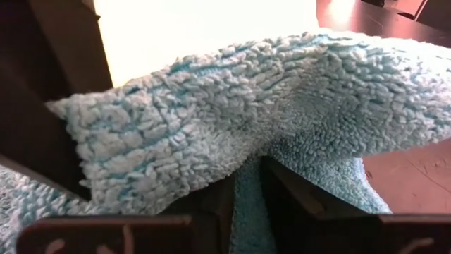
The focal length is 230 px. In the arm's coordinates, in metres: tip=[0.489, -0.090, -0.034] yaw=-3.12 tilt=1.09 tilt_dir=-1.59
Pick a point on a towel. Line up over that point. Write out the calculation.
Towel: pixel (323, 97)
Spot straight below the gripper: (248, 168)
Gap right in the picture ≈ 0.021 m
Gap up in the picture ≈ 0.003 m
Picture right, in the arm's axes = (cos(yaw), sin(yaw)) = (cos(-3.12), sin(-3.12)) = (-1.000, -0.022)
Picture up, in the arm's axes = (-sin(yaw), cos(yaw)) = (0.022, -1.000)
Move = gap right × picture right + gap up × picture up = 0.021 × (-1.000, -0.022) + 0.003 × (0.022, -1.000) = (-0.021, -0.003) m
Goal = tip + move = (0.489, -0.090) + (-0.021, -0.003) = (0.468, -0.093) m
Length of the move = √((-0.021)² + (-0.003)²) = 0.021 m
Already lined up (within 0.02 m)? 0.021 ≥ 0.02, so no
